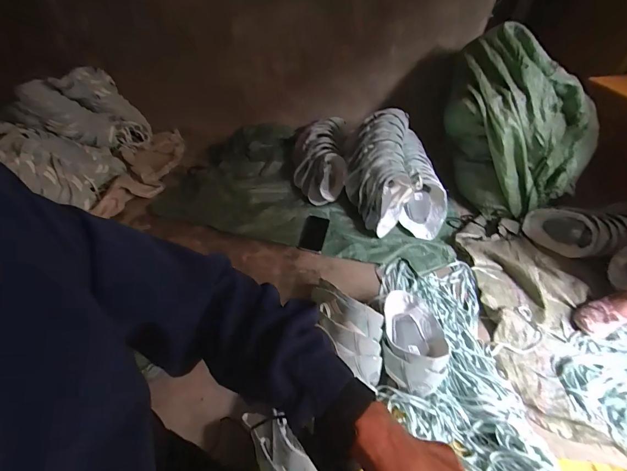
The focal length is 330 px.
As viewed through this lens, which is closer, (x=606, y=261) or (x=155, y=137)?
(x=606, y=261)

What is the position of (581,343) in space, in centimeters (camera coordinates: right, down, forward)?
(74.2, 29.8, 92.5)

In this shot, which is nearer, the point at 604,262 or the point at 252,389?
the point at 252,389

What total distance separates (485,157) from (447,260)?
15.39 inches

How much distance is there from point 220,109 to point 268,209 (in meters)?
0.583

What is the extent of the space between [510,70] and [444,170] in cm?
54.5

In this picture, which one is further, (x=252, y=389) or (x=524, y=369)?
(x=524, y=369)

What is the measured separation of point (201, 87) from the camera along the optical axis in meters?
1.331

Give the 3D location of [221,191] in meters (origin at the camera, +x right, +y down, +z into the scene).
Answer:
(-0.357, -0.169, 1.294)

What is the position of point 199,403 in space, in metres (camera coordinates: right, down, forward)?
(-0.259, 0.382, 0.763)

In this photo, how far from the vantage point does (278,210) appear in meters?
1.204

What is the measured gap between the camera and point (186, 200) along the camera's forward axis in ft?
4.205

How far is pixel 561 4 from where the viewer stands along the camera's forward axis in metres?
1.476

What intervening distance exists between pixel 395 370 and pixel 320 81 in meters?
1.187

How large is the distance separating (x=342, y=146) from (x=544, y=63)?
744 mm

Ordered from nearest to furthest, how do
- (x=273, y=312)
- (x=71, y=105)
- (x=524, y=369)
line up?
(x=273, y=312) < (x=524, y=369) < (x=71, y=105)

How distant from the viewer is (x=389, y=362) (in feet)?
2.577

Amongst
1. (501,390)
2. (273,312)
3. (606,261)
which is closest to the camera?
(273,312)

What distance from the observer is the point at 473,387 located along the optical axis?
79.3 cm

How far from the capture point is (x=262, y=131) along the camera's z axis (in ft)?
4.918

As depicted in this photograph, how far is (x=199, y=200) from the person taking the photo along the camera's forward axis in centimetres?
129.0

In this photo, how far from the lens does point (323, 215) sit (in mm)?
1231

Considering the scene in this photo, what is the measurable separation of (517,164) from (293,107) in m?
0.956
